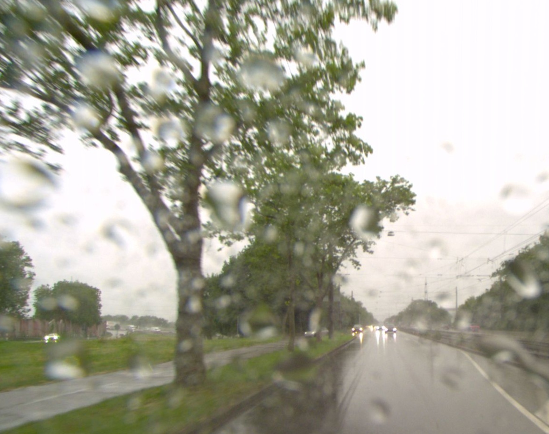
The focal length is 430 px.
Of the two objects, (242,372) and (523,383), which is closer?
(523,383)

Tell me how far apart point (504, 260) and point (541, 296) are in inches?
448

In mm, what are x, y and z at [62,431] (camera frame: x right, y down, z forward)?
(-3478, 3624, 7675)

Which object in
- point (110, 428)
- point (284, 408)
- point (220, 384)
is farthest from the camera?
point (220, 384)

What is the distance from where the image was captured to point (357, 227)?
29.6 m

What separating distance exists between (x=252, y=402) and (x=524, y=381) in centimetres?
691

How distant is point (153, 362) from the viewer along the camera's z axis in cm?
1971

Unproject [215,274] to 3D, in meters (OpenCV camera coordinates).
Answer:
(-9.67, 10.48, 80.58)

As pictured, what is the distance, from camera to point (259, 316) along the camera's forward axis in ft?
231

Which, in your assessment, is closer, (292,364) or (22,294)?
(292,364)

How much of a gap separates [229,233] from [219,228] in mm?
675

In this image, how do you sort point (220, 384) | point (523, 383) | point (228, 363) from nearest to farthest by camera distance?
point (523, 383), point (220, 384), point (228, 363)

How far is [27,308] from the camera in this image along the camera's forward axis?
8633 centimetres

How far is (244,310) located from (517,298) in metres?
46.6

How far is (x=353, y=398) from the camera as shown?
8901 millimetres

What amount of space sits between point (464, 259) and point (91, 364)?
29688mm

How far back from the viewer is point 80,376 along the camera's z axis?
15.6 metres

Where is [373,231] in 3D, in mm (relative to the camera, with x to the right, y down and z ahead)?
(6739, 876, 28811)

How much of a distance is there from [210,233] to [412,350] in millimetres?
11752

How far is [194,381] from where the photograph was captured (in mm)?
9088

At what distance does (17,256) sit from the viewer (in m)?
89.1

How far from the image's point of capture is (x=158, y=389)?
11.8 m
